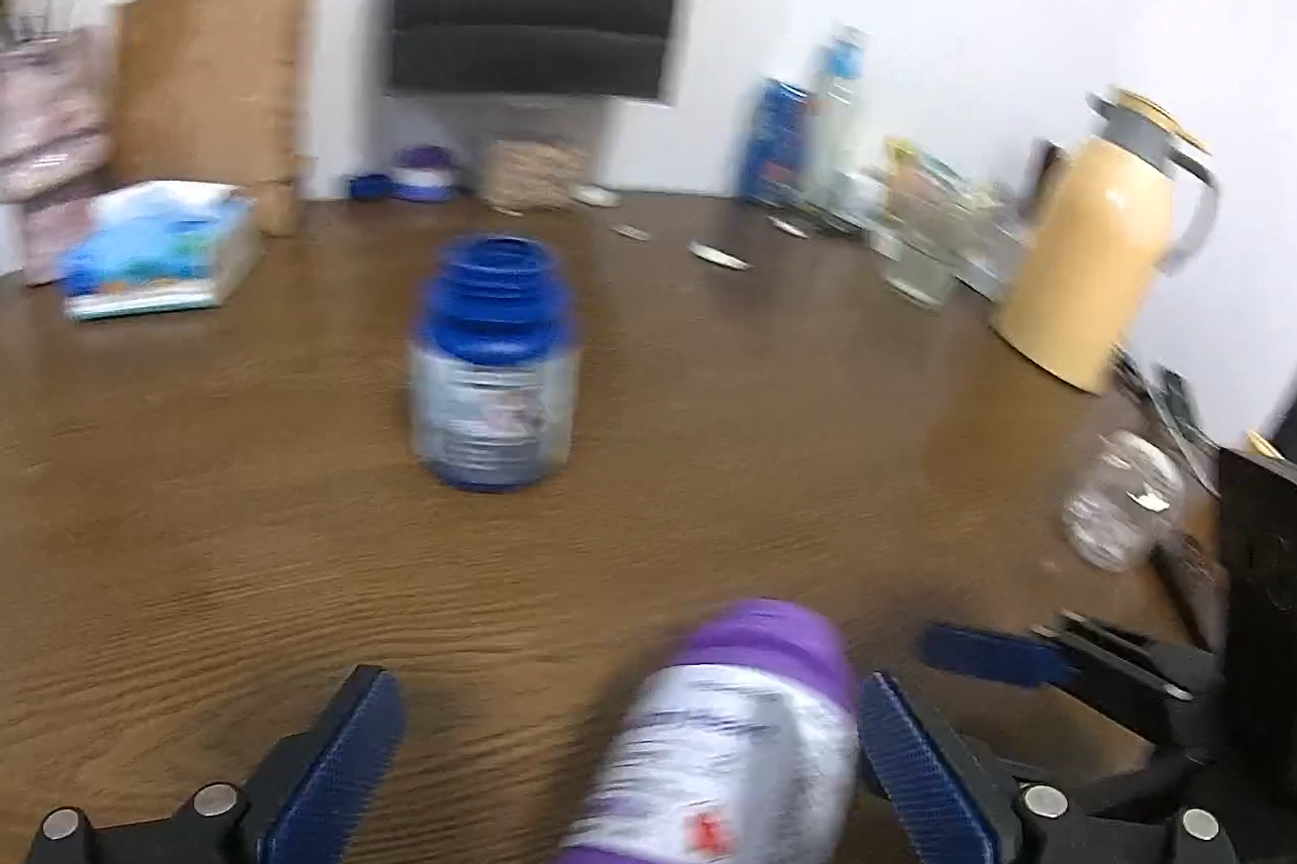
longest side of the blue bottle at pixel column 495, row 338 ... 106 millimetres
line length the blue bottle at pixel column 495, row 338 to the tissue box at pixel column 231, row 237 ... 305 millimetres
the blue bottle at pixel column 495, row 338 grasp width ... 67 millimetres
